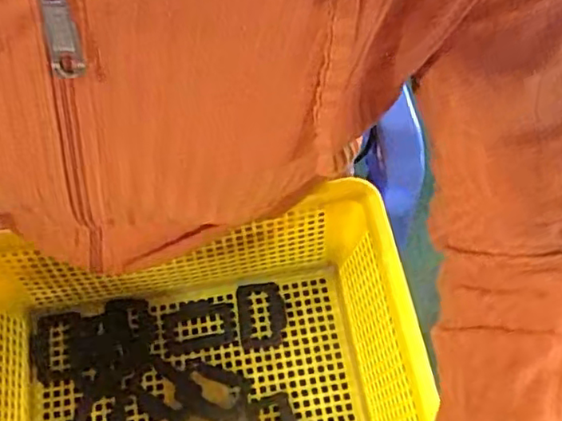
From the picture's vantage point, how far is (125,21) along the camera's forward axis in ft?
0.656

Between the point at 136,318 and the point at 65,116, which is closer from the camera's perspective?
the point at 65,116

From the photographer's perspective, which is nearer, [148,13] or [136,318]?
[148,13]

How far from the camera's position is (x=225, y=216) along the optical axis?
318 mm

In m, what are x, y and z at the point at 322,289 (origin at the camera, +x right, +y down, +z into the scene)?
(0.034, 0.065, 0.503)

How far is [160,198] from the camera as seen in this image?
28.0 centimetres

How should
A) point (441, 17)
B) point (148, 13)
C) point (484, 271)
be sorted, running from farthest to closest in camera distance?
point (484, 271)
point (441, 17)
point (148, 13)

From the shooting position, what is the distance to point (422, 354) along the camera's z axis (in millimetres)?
377

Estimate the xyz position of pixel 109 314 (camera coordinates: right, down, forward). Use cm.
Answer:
(-13.8, 8.4, 49.4)

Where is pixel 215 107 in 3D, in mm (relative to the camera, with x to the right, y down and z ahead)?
(-25, -40, 236)

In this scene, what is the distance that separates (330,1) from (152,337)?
0.353 meters

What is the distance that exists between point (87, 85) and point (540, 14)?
6.47 inches

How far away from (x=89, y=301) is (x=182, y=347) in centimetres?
8.4

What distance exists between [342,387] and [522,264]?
0.223 metres

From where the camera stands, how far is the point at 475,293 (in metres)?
0.299

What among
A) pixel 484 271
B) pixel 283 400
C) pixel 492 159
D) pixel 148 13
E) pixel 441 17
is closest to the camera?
pixel 148 13

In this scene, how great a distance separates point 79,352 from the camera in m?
0.482

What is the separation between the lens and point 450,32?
0.746ft

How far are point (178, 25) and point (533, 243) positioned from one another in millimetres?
181

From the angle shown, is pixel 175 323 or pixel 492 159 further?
pixel 175 323

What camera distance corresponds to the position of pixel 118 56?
0.687ft

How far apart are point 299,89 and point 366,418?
30.9 centimetres

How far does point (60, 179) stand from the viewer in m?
0.252
